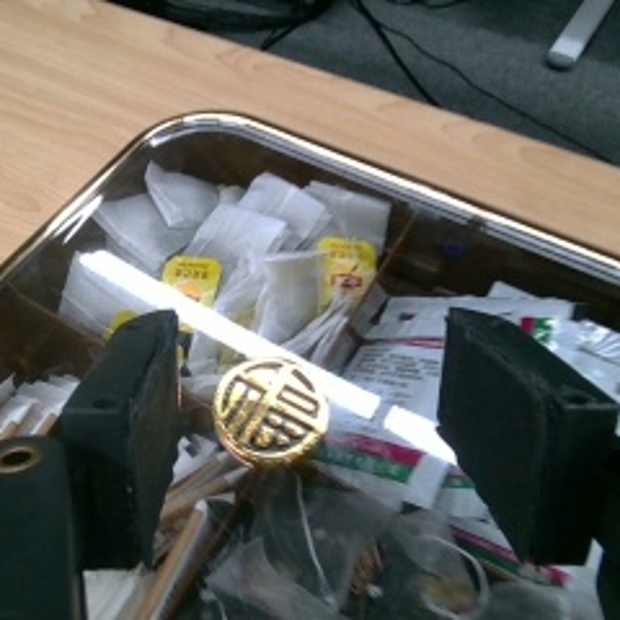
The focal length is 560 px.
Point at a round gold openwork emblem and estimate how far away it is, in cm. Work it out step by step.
Pixel: (269, 401)
Opposite edges: (215, 413), (326, 413)
Size in the image = 326 - 215 = 111 px
Actual size ≈ 3.2 cm
Depth = focal length × actual size / size in the image = 560 × 3.2 / 111 = 16.1 cm
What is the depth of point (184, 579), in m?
0.165
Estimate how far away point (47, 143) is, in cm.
34.9
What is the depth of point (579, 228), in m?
0.302
